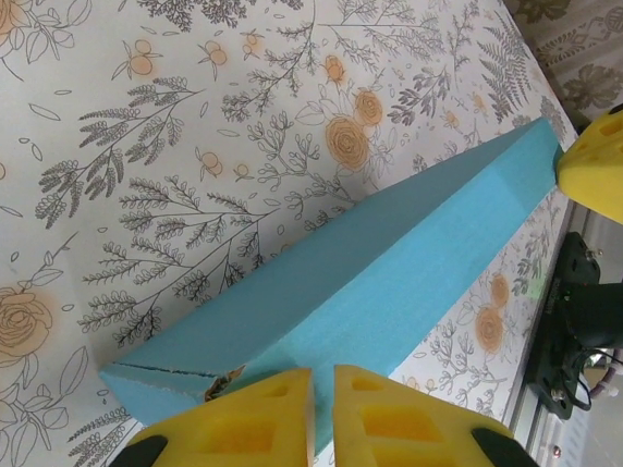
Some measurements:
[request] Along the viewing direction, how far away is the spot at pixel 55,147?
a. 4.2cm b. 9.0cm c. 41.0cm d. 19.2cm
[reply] d
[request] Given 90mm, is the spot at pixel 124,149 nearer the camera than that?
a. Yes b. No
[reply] b
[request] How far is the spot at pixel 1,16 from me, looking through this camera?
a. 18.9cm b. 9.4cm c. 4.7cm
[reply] a
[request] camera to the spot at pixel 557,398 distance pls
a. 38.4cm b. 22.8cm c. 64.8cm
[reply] a
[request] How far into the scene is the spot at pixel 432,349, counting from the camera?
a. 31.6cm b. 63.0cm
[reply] a
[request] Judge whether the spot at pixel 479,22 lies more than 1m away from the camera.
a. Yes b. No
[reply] b
